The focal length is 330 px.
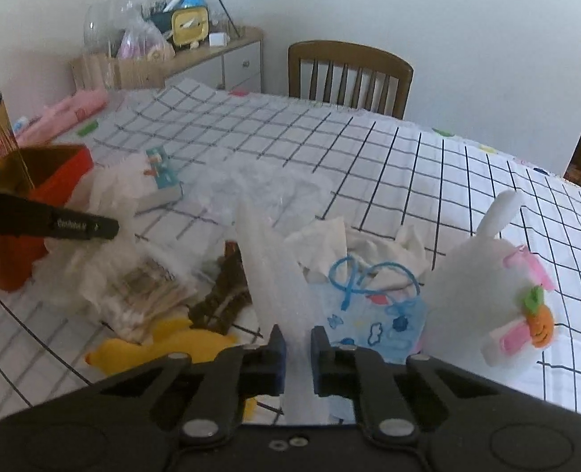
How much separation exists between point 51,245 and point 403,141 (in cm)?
46.8

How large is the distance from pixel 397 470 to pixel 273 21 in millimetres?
1318

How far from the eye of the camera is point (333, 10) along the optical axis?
96.7 cm

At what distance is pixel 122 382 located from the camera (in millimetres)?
69

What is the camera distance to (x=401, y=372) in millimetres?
82

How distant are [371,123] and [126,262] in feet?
1.36

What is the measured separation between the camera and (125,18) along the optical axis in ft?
2.01

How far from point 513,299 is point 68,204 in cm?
39.4

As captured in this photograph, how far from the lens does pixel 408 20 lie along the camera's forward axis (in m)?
0.90

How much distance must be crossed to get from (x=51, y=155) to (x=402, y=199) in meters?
0.46

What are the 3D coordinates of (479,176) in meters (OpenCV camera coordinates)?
(0.261, -0.085, 0.404)

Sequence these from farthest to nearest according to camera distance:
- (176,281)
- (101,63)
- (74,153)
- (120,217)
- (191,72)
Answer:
(191,72)
(101,63)
(74,153)
(120,217)
(176,281)

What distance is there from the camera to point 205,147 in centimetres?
43.6

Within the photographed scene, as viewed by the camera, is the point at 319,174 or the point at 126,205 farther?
the point at 319,174

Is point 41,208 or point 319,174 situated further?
point 319,174

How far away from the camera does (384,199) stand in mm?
353

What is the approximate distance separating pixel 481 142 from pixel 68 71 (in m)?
1.40

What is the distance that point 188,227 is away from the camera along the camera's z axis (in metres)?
0.31

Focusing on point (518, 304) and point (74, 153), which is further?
point (74, 153)

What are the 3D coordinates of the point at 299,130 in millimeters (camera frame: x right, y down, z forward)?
(13, -157, 475)

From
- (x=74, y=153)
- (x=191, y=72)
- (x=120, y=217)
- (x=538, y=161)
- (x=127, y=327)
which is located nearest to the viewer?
(x=127, y=327)

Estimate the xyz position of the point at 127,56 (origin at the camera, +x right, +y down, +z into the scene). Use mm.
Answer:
(-421, -468, 693)

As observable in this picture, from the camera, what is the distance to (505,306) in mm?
151
